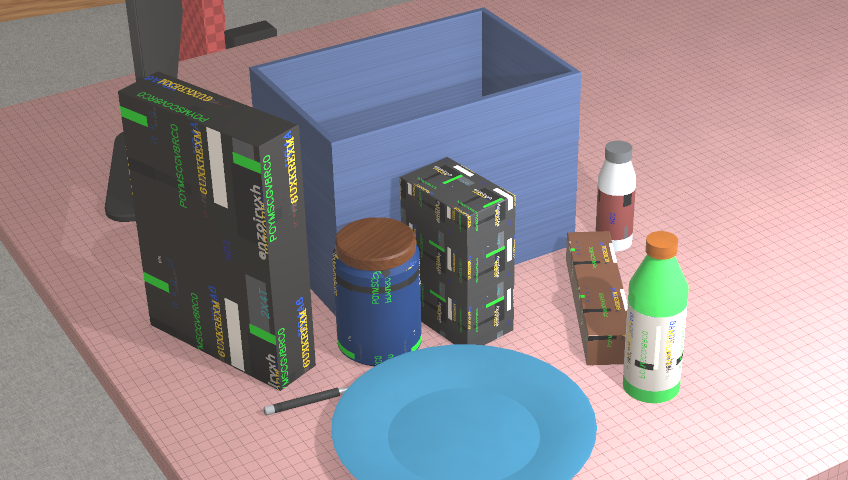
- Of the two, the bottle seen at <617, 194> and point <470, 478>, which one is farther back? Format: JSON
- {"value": "bottle seen at <617, 194>"}
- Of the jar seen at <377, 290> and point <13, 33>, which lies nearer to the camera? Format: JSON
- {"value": "jar seen at <377, 290>"}
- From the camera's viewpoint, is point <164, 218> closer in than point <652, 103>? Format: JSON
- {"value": true}
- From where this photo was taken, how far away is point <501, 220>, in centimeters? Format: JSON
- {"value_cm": 155}
